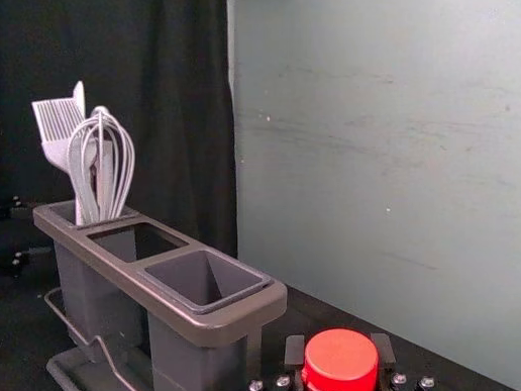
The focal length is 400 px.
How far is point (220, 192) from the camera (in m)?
1.008
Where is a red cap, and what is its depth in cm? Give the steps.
Pixel: (341, 358)
Opposite edges: (302, 371), (375, 379)
Span in pixels = sqrt((375 - 302)^2 + (379 - 371)^2) = 73 px
True span ≈ 2.4 cm
Distance from the camera = focal length * true span / span in pixels = 400 * 2.4 / 73 = 13.2 cm
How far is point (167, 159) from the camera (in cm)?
96.4
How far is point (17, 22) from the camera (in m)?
0.706
